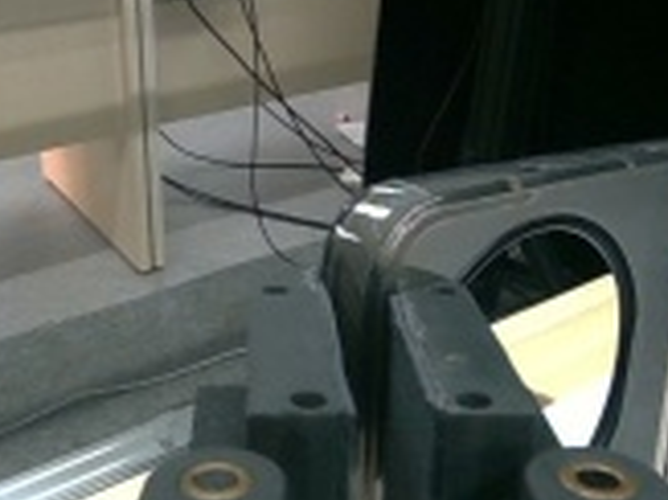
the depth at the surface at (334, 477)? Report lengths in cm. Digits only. 8
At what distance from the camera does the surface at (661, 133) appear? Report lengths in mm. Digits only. 1386
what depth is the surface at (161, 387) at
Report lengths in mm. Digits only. 1603
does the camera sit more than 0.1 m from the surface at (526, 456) No
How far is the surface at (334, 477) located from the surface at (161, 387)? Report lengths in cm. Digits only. 157
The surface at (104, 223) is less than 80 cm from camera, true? No
